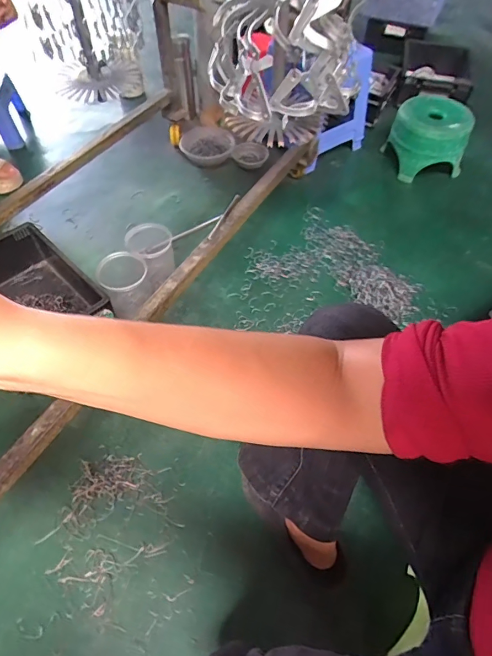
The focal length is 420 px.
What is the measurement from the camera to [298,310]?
98.6 centimetres

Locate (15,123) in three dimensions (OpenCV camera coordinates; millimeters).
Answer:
(-775, -688, 1404)

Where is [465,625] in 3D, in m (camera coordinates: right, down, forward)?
(0.192, 0.260, 0.366)

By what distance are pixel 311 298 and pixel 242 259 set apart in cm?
21.7

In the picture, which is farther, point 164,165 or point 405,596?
point 164,165

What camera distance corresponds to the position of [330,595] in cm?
64.8

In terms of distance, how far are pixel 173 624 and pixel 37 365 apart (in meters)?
0.623

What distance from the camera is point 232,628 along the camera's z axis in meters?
0.635

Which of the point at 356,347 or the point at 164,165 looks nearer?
the point at 356,347

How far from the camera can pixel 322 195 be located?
129.0 centimetres

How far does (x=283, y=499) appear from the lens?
609 millimetres

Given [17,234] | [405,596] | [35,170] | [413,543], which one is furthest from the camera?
[35,170]

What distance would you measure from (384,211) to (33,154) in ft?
3.871

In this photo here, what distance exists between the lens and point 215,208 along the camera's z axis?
4.049ft

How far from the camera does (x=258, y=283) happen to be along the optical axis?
3.422 ft

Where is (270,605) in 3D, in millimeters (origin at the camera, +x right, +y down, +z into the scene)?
(38, 431, 650)

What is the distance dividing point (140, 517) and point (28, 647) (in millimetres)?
224

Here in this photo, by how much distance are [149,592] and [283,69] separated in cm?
97.4

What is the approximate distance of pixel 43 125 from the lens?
152.5 centimetres

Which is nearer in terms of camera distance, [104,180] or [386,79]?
[104,180]

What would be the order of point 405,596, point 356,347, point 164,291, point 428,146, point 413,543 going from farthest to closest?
point 428,146, point 164,291, point 405,596, point 413,543, point 356,347

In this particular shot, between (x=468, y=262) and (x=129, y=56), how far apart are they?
0.981m

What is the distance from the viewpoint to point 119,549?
69.0 cm
